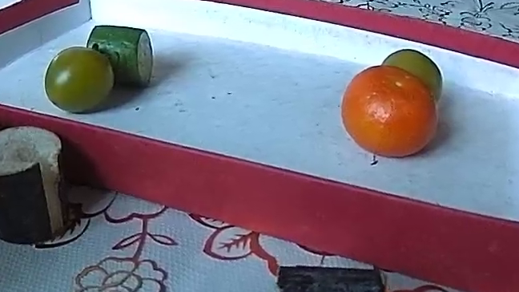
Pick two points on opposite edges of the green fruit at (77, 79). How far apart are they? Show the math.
True size ~ 3.4 cm
Endpoints: (47, 69), (110, 90)
Size in pixels = sqrt((110 - 47)**2 + (90 - 69)**2) = 66 px
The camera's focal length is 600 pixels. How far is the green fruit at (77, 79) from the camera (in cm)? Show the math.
Distance = focal length * true size / size in pixels = 600 * 3.4 / 66 = 30.9 cm
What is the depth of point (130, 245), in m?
0.216
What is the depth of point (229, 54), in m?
0.362
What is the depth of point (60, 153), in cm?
21.8
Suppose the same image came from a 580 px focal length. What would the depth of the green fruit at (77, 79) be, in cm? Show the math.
Distance = focal length * true size / size in pixels = 580 * 3.4 / 66 = 29.9 cm
